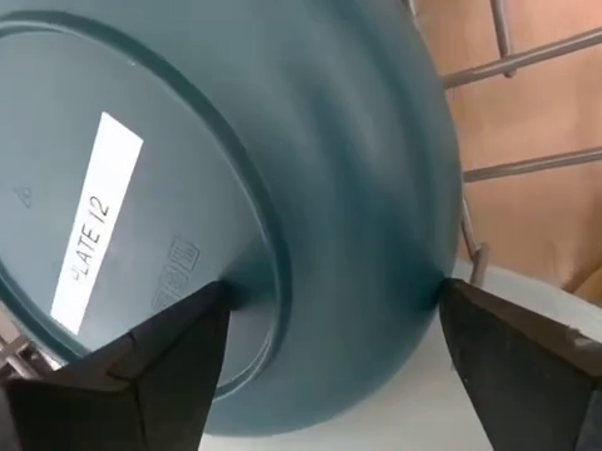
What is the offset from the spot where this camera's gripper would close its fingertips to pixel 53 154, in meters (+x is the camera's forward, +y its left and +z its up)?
(0.005, 0.080, 0.039)

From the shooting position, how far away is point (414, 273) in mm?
101

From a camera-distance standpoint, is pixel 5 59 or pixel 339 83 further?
pixel 5 59

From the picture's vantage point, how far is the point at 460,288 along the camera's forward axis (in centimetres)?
9.8

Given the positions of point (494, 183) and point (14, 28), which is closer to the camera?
point (14, 28)

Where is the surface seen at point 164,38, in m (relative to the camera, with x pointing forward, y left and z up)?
(0.083, 0.028, 0.039)

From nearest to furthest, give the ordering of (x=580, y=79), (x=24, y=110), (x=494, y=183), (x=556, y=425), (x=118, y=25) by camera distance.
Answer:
1. (x=556, y=425)
2. (x=118, y=25)
3. (x=24, y=110)
4. (x=580, y=79)
5. (x=494, y=183)

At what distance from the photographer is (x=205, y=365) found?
0.281 feet

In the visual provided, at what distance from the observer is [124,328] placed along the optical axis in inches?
5.30

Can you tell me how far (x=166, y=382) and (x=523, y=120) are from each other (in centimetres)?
14.7

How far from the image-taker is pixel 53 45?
93 mm

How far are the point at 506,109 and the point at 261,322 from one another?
0.12 metres

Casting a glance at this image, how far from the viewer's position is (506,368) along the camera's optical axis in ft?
0.25

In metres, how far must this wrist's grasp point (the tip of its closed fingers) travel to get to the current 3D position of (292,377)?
0.03

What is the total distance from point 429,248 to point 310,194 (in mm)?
33

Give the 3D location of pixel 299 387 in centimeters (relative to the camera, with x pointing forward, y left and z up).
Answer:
(11.7, 0.1, -4.7)

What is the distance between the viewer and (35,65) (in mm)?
99

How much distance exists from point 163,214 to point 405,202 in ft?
0.20

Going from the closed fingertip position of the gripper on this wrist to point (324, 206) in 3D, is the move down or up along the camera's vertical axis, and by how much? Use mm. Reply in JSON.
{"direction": "up", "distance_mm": 23}

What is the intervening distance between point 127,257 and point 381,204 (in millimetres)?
77

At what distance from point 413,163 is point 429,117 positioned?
1.1 cm

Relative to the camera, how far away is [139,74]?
0.09 metres

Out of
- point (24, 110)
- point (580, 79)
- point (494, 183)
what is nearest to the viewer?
point (24, 110)

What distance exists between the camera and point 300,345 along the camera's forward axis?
0.11 m

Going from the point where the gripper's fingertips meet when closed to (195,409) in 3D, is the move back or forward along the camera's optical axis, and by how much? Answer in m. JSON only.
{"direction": "back", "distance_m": 0.028}

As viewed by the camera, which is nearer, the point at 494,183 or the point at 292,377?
the point at 292,377

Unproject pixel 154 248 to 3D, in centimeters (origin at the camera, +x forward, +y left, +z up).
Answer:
(11.3, 4.1, -0.7)
